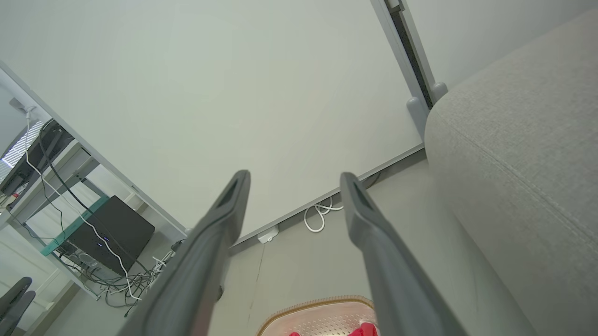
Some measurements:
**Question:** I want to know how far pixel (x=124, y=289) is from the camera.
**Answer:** approximately 144 cm

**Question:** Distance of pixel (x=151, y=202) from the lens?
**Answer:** approximately 87 cm

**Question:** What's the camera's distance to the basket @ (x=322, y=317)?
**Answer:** approximately 48 cm

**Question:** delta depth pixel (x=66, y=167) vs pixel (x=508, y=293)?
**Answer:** approximately 59 cm

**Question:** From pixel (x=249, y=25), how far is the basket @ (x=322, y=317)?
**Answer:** approximately 72 cm

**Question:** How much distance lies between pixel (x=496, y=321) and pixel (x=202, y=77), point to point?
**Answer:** approximately 87 cm

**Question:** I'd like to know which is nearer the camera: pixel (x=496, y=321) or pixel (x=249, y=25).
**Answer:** pixel (x=496, y=321)

